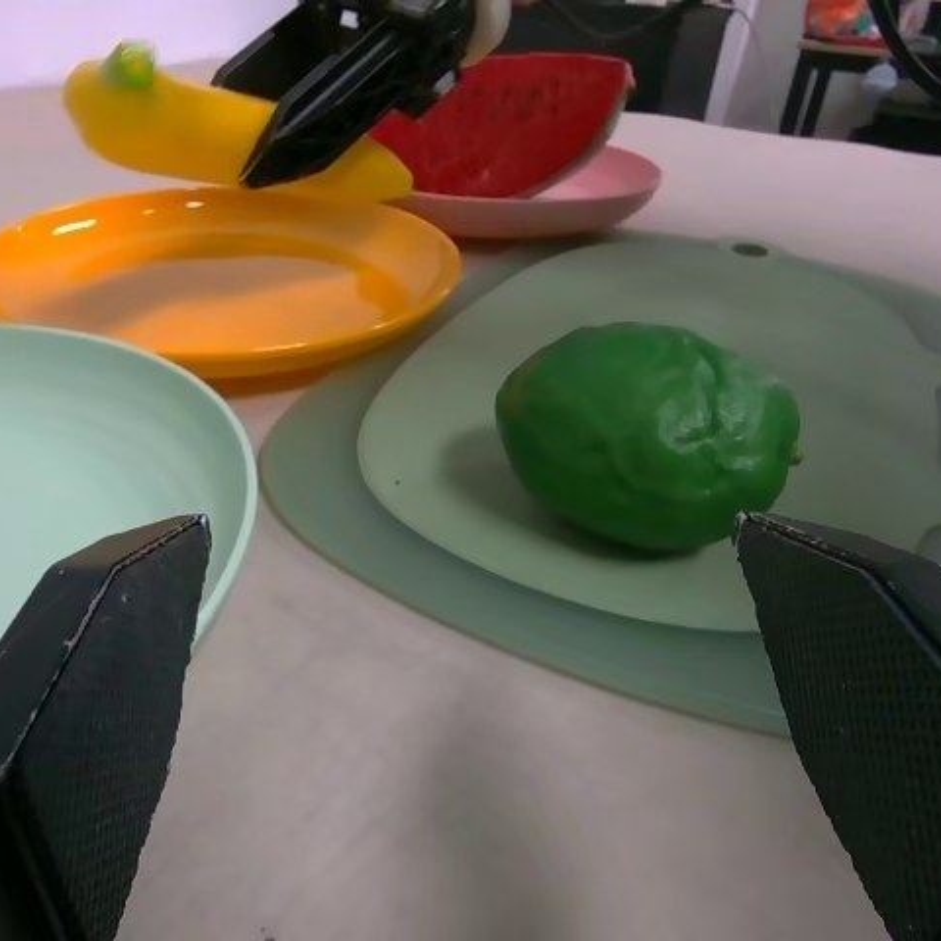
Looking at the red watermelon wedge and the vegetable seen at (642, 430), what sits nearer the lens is the vegetable.
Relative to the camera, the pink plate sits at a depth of 37.3 cm.
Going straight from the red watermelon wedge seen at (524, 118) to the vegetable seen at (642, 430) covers 29.9 cm.
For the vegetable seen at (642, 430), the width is 6.5 cm.
